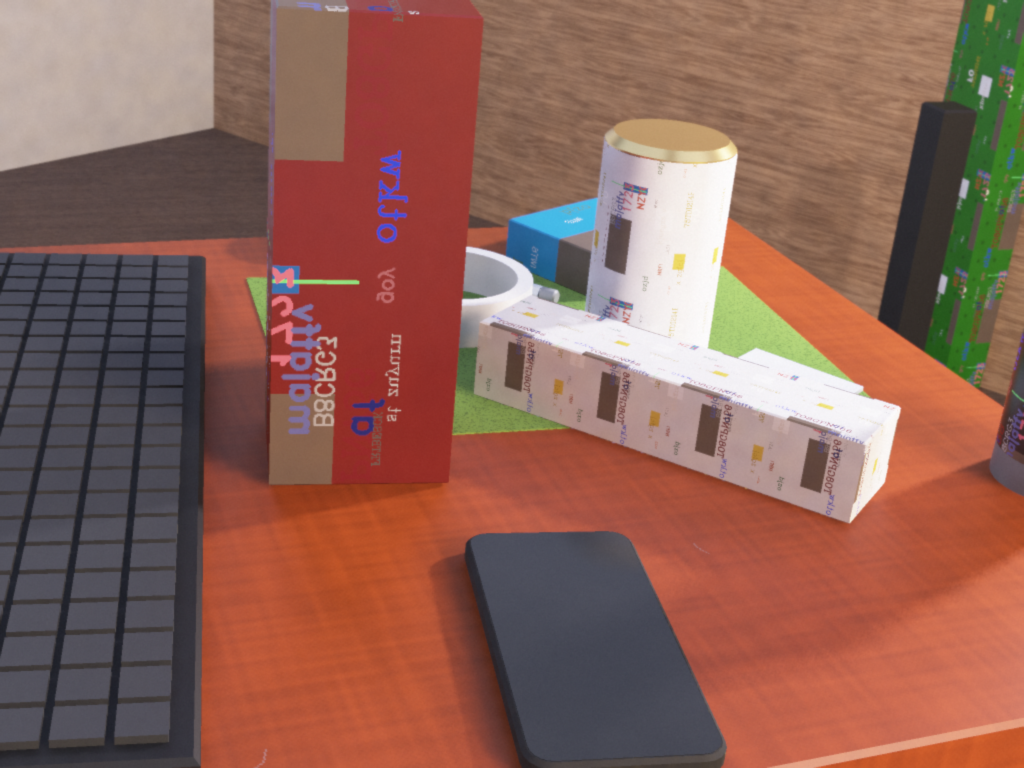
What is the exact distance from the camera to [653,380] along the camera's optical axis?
65.9 cm

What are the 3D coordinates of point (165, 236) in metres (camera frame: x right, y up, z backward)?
(-0.826, 0.352, -3.474)

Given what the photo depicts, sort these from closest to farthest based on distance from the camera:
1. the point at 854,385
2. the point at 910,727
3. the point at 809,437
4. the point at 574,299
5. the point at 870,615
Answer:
the point at 910,727 < the point at 870,615 < the point at 809,437 < the point at 854,385 < the point at 574,299

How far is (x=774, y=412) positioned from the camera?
0.634 metres

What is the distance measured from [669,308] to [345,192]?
0.713 feet

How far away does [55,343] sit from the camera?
69.1cm

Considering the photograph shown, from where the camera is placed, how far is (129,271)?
78.2cm

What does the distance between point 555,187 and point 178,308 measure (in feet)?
9.590

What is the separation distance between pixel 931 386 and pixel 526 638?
0.347 meters

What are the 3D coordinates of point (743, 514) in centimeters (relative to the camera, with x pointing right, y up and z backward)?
(10.0, -5.7, -63.2)

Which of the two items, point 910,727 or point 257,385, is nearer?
point 910,727

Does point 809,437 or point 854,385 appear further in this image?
point 854,385

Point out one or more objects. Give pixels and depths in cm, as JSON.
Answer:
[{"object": "box", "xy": [688, 405], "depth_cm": 65.3}]

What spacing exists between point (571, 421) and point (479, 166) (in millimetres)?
3115

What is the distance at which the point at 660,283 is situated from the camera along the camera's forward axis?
721 mm

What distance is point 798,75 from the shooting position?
312.5cm

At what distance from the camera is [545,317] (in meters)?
0.710

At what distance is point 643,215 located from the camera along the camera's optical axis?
70.9 cm
